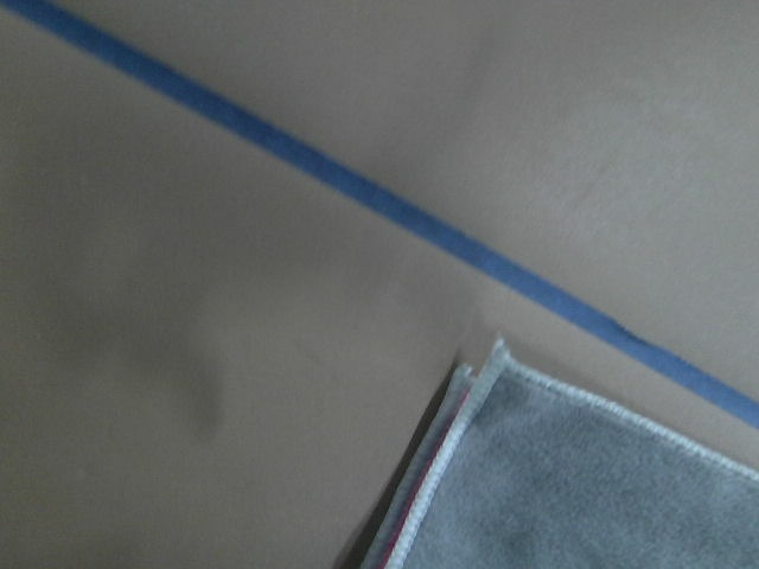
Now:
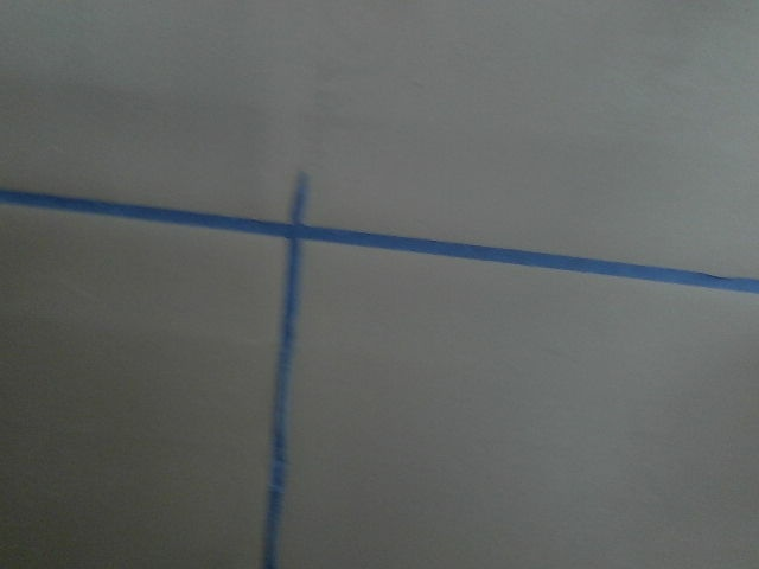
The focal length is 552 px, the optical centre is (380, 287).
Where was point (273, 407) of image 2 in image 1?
out of view
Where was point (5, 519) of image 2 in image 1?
out of view
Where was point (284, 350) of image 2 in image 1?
out of view
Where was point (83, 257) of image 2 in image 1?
out of view
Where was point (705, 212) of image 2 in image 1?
[707, 275]
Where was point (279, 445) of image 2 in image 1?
out of view
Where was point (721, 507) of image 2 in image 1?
out of view
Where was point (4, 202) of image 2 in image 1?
out of view
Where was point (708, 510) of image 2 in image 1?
out of view
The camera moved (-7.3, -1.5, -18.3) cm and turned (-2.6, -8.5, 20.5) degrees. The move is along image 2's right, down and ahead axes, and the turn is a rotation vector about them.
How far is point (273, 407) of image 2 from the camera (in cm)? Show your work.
Same point in image 1: out of view, so can't triangulate
Estimated depth ≈ 38.4 cm
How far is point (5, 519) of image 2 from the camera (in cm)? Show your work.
Same point in image 1: out of view, so can't triangulate
Estimated depth ≈ 38.1 cm
